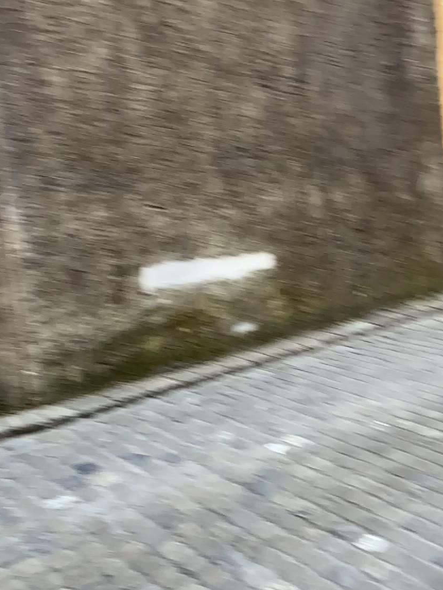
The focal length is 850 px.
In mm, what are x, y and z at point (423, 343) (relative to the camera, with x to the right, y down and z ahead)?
(1145, 274, 4825)

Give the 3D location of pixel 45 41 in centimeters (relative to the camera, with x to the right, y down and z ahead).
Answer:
(-72, -104, 349)

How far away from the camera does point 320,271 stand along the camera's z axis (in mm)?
4949

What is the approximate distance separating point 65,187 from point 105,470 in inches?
49.2

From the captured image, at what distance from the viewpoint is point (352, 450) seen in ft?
10.9

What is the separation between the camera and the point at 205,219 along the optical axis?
13.9ft

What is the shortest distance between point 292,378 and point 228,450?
0.97 m

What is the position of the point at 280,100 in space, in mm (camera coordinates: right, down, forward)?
(313, -1036, 4584)

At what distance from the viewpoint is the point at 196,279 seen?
4210 mm

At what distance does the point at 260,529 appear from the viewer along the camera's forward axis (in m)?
2.68

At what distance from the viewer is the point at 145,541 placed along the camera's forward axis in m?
2.58

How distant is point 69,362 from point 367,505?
1.50m

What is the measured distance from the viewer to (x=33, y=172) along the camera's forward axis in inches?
138

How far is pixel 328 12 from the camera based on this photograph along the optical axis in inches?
190

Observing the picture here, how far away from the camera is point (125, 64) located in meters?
3.80

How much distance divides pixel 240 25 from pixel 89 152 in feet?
3.85
